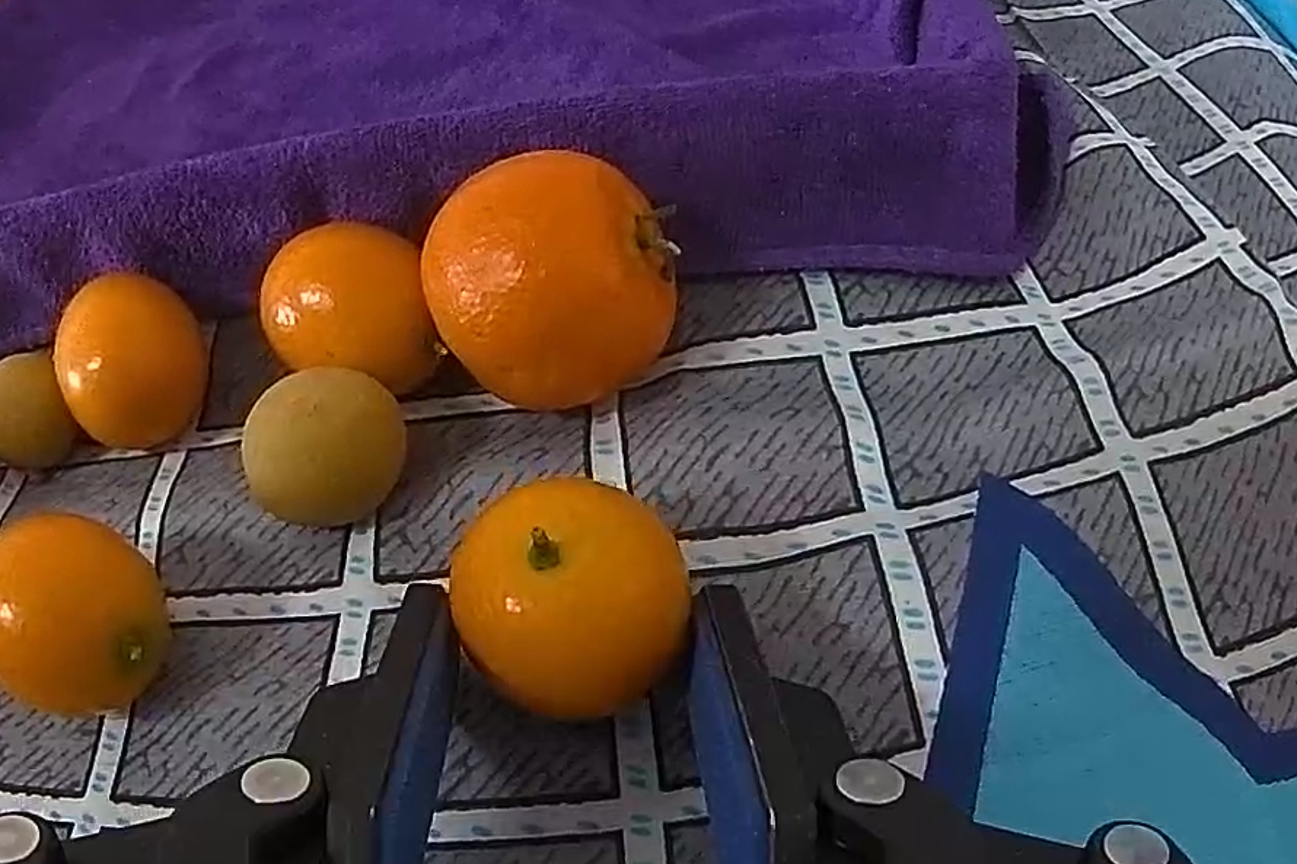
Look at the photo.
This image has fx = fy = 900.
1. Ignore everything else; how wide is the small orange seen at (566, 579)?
3.0 cm.
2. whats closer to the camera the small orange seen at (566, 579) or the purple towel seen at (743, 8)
The small orange.
